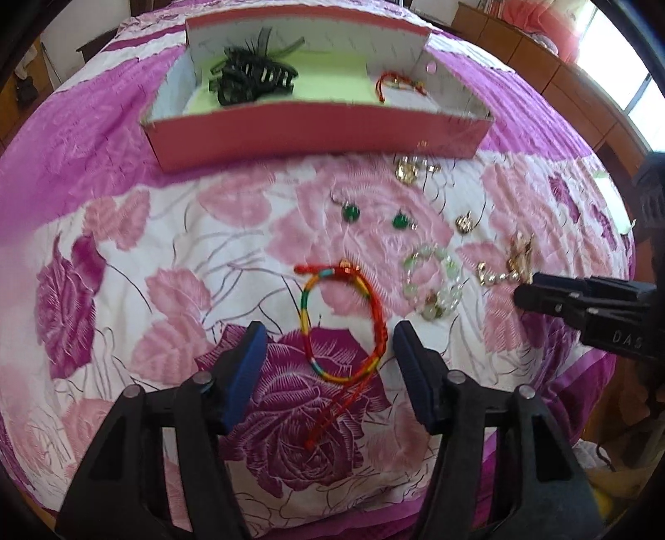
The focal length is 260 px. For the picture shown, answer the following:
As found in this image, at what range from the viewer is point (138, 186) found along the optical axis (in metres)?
0.138

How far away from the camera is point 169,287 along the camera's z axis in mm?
117

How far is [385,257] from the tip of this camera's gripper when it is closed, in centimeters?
5.5

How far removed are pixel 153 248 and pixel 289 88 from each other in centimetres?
18.1

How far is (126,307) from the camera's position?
10.6 cm

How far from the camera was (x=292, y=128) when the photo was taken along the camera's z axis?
0.139 meters

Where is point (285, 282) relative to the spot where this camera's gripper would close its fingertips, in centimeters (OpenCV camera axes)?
(-2.2, -2.6, 0.0)

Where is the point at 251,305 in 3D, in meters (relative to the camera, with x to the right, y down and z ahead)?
(-0.039, 0.020, 0.123)

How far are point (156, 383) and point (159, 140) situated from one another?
0.141m

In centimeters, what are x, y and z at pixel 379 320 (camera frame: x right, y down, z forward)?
(2.6, 2.9, 12.8)

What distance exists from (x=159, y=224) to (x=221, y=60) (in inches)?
8.26

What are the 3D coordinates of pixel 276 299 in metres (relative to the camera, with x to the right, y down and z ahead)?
(-0.027, 0.017, 0.127)

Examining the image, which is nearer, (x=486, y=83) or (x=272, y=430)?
(x=272, y=430)

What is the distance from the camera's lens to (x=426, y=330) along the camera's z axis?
13.3cm

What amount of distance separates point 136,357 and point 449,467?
0.139m

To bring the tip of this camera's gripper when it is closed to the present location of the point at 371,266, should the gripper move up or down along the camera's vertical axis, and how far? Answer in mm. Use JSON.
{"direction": "up", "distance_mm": 34}

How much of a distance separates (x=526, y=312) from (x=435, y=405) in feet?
0.454

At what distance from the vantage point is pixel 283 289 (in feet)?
0.425

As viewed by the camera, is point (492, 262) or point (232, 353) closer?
point (232, 353)

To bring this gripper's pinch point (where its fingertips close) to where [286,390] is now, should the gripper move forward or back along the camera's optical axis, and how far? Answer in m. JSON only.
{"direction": "back", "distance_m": 0.022}

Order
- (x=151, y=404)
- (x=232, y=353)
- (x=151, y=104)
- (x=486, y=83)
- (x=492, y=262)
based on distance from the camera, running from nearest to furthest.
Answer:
(x=151, y=404), (x=232, y=353), (x=151, y=104), (x=492, y=262), (x=486, y=83)

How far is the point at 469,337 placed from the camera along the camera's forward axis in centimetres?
13.4

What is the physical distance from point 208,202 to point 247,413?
0.402ft

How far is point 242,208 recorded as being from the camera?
146 mm

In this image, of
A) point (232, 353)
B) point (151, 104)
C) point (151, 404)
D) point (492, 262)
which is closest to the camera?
point (151, 404)

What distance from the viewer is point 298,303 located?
128 millimetres

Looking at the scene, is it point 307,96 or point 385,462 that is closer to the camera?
point 385,462
